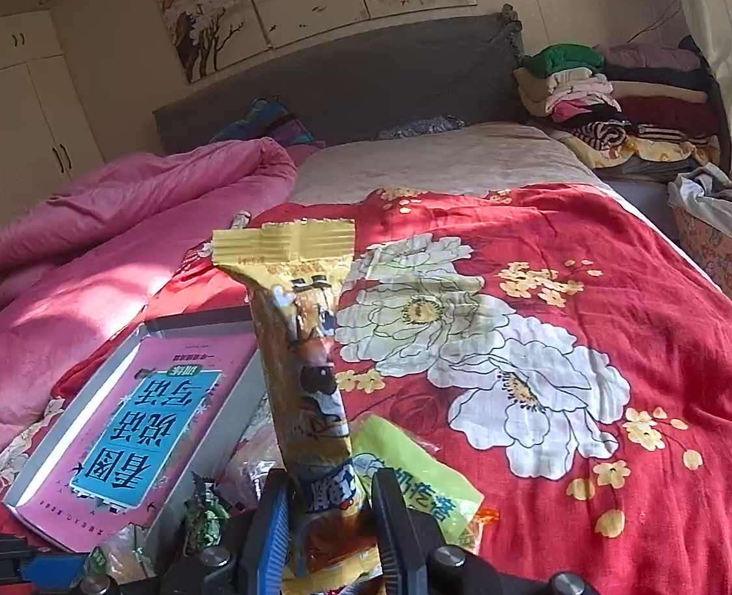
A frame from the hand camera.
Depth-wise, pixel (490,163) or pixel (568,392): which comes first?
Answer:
Pixel (568,392).
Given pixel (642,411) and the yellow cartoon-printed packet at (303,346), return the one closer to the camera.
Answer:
The yellow cartoon-printed packet at (303,346).
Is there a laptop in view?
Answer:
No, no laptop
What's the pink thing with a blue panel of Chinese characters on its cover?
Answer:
A book
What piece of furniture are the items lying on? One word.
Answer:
Bed
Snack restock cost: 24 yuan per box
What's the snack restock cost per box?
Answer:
24 yuan
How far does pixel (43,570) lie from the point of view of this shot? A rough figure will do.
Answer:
103 millimetres.
